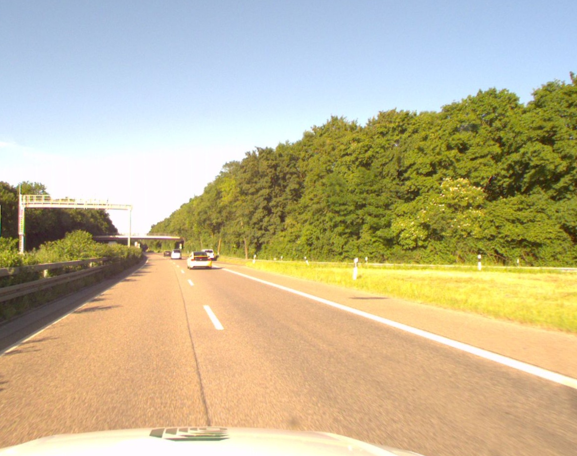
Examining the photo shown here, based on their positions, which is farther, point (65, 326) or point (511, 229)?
point (511, 229)

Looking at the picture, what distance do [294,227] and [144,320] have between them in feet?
159

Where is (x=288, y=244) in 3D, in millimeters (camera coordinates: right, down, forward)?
(-402, 1921, 56140)

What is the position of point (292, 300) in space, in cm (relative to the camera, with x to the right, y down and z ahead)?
(1, 216, 1463)

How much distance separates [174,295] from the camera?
15.7 meters

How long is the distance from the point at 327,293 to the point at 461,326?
7.22 m

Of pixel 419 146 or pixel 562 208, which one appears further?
pixel 419 146

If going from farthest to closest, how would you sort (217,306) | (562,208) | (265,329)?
(562,208) > (217,306) > (265,329)

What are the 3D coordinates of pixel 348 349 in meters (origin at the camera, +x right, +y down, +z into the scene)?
(0.83, 1.82, 7.54)

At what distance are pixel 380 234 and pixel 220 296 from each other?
98.2 ft

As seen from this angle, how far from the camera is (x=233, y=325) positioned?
9541 millimetres

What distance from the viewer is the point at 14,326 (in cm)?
874

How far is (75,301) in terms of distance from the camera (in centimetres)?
1353

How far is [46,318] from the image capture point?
390 inches

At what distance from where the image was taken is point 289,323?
10020 millimetres

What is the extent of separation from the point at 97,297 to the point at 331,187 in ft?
114

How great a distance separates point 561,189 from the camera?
39.8 metres

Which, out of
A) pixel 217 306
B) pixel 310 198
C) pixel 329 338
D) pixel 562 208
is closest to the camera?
pixel 329 338

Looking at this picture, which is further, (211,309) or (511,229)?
(511,229)

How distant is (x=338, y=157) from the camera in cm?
5184

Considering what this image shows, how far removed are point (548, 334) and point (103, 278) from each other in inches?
803

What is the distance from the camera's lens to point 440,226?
41109 millimetres

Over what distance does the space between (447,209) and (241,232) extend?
2996cm
